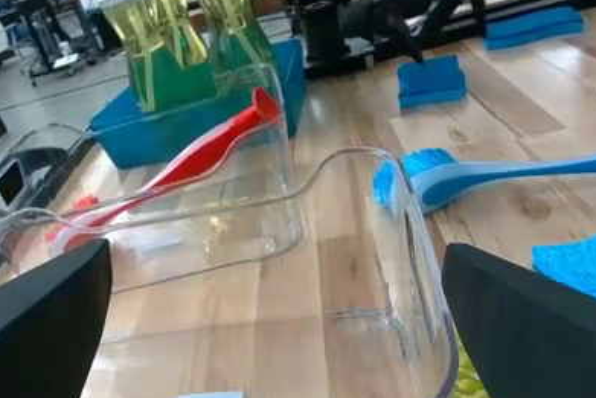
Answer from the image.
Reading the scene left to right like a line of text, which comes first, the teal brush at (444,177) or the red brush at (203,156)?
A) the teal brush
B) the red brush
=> B
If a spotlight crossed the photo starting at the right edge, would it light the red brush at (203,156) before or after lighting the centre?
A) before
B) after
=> B
